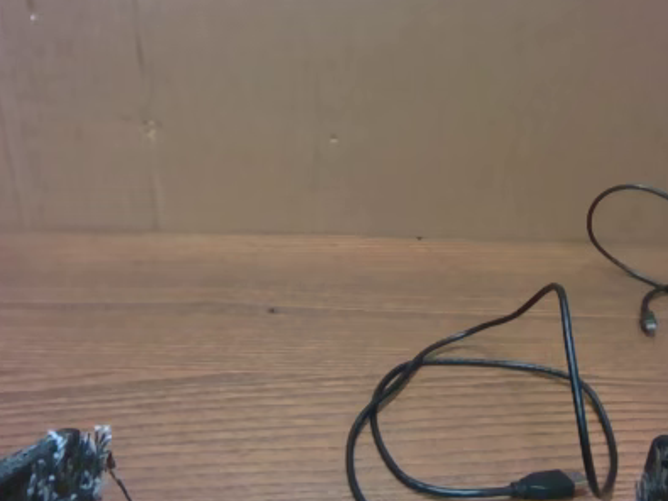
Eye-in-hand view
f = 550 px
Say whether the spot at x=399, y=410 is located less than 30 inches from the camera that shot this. yep
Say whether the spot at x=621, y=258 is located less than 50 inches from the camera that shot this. yep
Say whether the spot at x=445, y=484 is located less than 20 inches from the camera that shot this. yep
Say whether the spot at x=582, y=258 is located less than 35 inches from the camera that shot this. yep
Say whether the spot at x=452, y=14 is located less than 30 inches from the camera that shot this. yep
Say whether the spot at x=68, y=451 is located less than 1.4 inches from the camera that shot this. nope
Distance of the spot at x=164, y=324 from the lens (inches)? 18.2 inches
